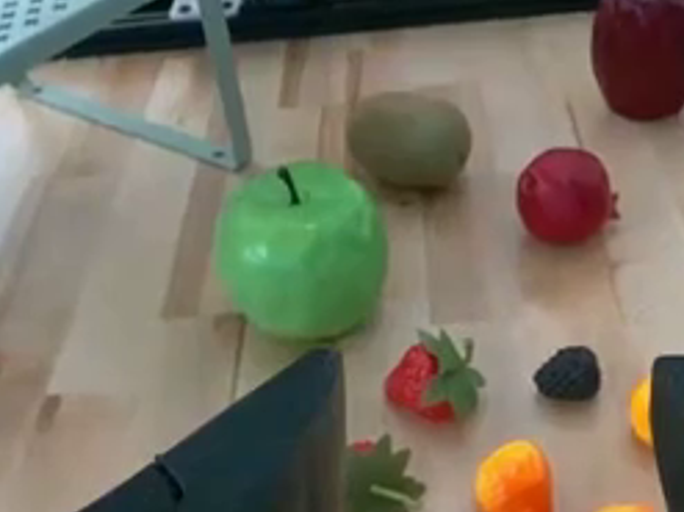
Q1. Scanning the picture right to left like Arabic text, which would you reach first, the dark berry or the strawberry at (430, 383)?
A1. The dark berry.

Q2. Suppose the dark berry moved straight down the image without any sideways drift. Would it end up in the left half of the frame?
A2. No.

Q3. Hit the red apple at (652, 37) sideways toward the nearest side edge of the frame. Which way is that, left or right?
A3. Right.

Q4. Which way should the wrist shift in the image, left or right, to go from hovering above the red apple at (652, 37) to hovering above the kiwi?
A4. Left.

Q5. Sweeping your eyes across the image from left to right, which do you reach first, the green apple at (303, 247) or the kiwi?
A5. The green apple.

